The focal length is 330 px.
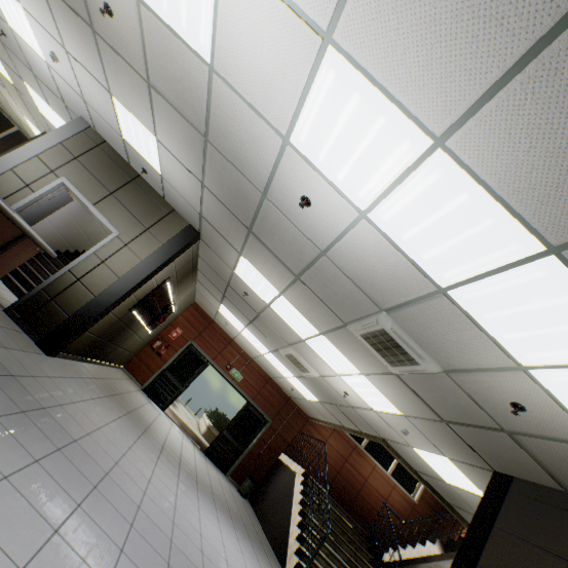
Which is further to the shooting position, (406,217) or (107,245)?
(107,245)

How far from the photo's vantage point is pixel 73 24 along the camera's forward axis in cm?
419

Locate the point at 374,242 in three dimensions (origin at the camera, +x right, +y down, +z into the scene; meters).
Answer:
(0.88, -0.41, 3.20)

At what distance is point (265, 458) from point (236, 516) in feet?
13.8

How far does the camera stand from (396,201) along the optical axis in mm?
2668

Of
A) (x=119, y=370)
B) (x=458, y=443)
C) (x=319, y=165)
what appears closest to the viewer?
(x=319, y=165)

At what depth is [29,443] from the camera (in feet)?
9.29

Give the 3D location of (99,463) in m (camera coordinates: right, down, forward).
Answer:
(-2.04, 1.97, 3.67)

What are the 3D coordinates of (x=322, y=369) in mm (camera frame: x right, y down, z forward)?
(821, 1834, 7225)

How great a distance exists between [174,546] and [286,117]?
4466 mm

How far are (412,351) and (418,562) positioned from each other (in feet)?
27.2

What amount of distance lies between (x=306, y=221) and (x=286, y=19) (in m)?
1.90

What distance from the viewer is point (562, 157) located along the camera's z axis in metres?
1.73

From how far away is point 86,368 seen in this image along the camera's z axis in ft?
22.7

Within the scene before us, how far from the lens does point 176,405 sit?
25.0 metres

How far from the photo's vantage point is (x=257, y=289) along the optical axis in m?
6.49

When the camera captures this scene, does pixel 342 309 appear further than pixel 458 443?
No

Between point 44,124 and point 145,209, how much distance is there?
6.00 meters

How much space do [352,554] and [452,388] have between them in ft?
22.9

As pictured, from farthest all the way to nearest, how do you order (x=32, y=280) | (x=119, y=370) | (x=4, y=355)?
(x=119, y=370) > (x=32, y=280) > (x=4, y=355)

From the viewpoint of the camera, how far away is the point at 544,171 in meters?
1.83

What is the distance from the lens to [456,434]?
16.2 ft

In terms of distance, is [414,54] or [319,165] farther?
[319,165]
